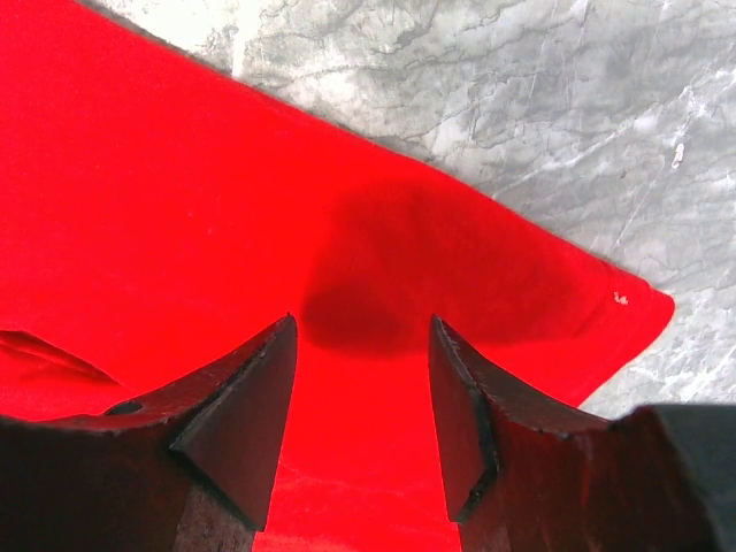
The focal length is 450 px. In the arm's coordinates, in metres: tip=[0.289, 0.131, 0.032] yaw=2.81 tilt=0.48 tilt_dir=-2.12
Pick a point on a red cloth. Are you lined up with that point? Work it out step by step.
Red cloth: pixel (179, 209)
Spot straight below the gripper: (358, 308)
Offset right in the picture ≈ -0.057 m
Offset up in the picture ≈ 0.037 m
Picture right, in the arm's axes = (cos(yaw), sin(yaw)) = (cos(2.81), sin(2.81)) = (-0.946, 0.326)
Picture up, in the arm's axes = (-sin(yaw), cos(yaw)) = (-0.326, -0.946)
Move = offset right × picture right + offset up × picture up = -0.057 × (-0.946, 0.326) + 0.037 × (-0.326, -0.946) = (0.042, -0.054) m
Target = tip + move = (0.289, 0.131) + (0.042, -0.054) = (0.331, 0.077) m
Length of the move = √(0.042² + (-0.054)²) = 0.068 m
Lined up (within 0.02 m)? 0.068 ≥ 0.02, so no
